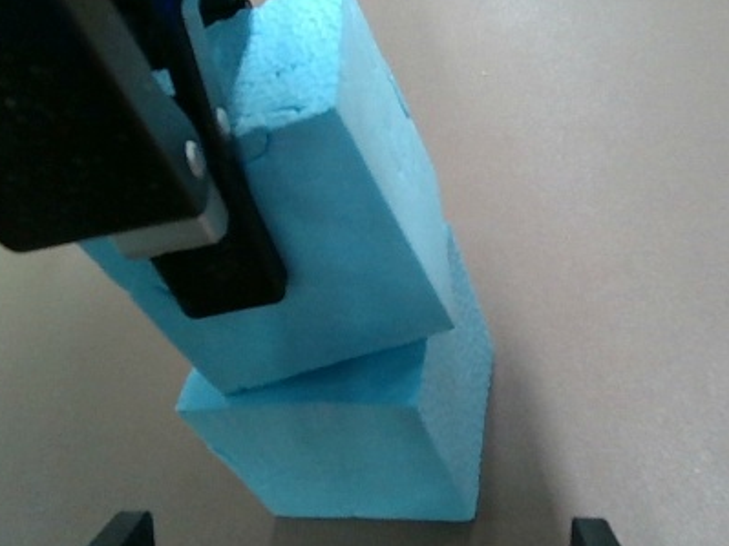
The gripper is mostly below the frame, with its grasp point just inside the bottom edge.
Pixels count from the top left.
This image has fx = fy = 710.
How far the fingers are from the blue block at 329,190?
From the end effector fingertips to the blue block at 329,190 it is 84 mm.
